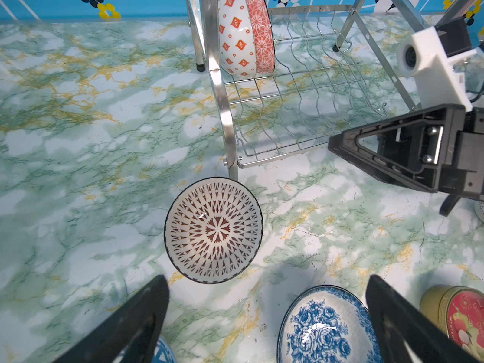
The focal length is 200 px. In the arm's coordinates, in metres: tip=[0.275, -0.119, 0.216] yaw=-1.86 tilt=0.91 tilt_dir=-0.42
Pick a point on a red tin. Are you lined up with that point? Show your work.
Red tin: at (478, 327)
Where the gripper would land if lowered straight down: (241, 276)
Gap right in the image ≈ 0.312 m
Gap up in the image ≈ -0.060 m
Image right, in the arm's axes = (cos(yaw), sin(yaw)) = (cos(-1.86), sin(-1.86)) = (-0.285, -0.958)
Image up, in the arm's axes = (-sin(yaw), cos(yaw)) = (0.958, -0.285)
Move = gap right · image right + gap up · image up = 0.312 · (-0.285, -0.958) + (-0.060) · (0.958, -0.285) = (-0.146, -0.282) m
New position = tip + move = (0.275, -0.119) + (-0.146, -0.282) = (0.129, -0.401) m
Length of the move = √((-0.146)² + (-0.282)²) = 0.318 m
Lined up (within 0.02 m)? 0.318 ≥ 0.02, so no
